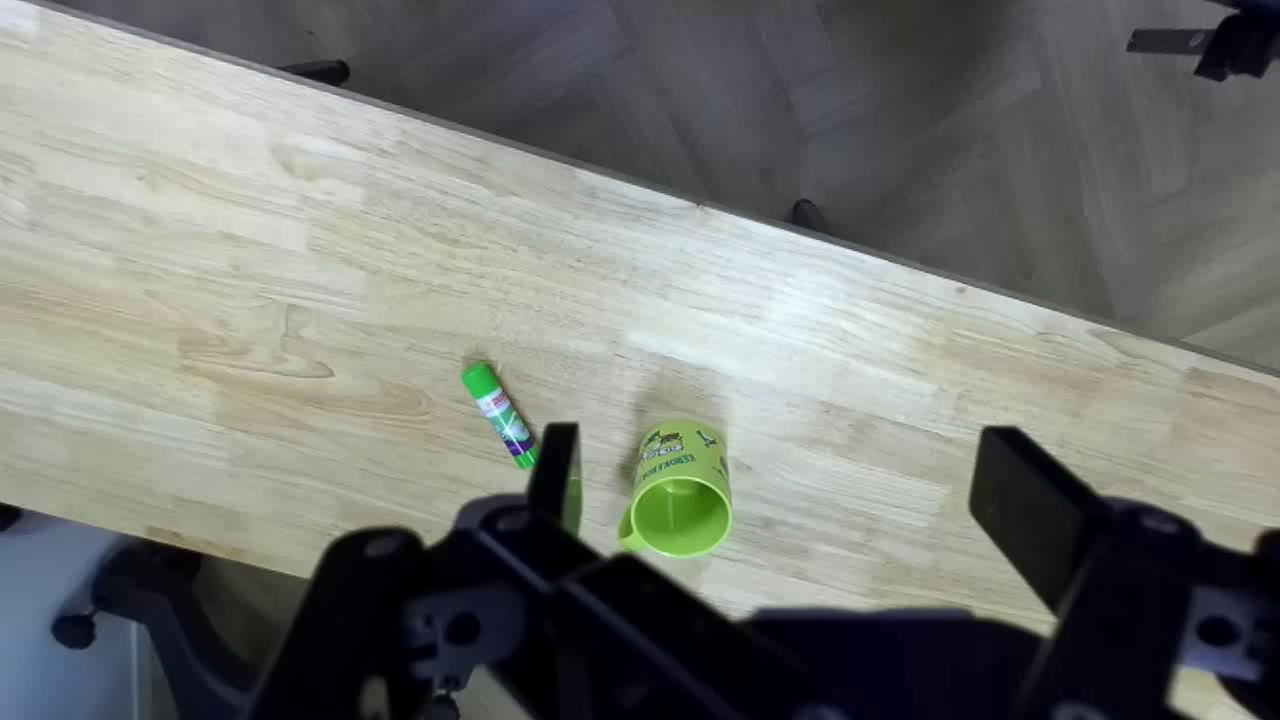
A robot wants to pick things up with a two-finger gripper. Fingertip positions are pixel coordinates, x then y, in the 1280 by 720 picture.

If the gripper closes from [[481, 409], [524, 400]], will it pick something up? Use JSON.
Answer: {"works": true}

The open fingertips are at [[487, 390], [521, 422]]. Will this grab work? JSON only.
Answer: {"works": false, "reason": "too_narrow"}

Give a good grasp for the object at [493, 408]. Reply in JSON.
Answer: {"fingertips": [[479, 426], [537, 393]]}

